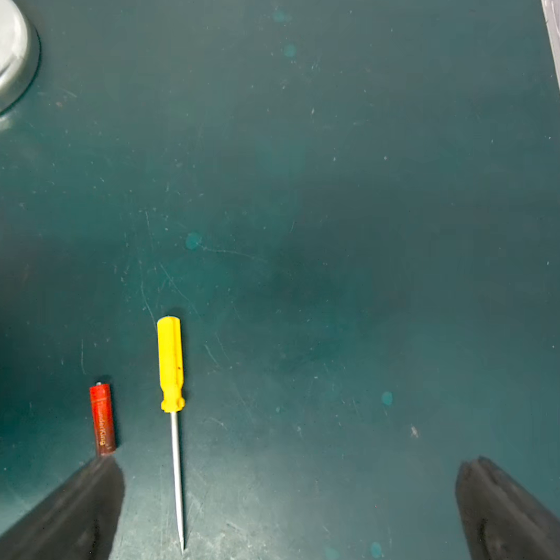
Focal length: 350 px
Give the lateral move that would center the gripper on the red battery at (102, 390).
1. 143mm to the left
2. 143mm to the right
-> 1
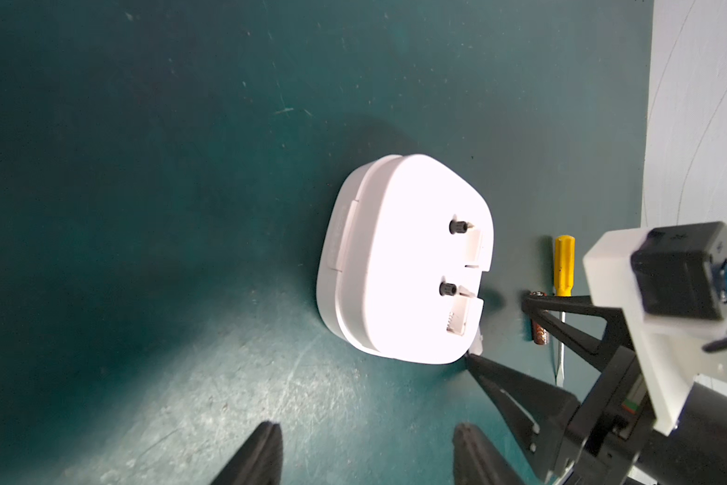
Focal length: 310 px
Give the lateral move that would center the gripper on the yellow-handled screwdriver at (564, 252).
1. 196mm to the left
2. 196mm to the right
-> 2
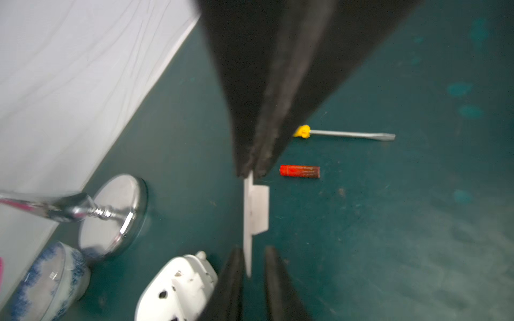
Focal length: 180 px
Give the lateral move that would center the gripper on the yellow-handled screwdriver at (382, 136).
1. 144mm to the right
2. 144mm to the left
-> 1
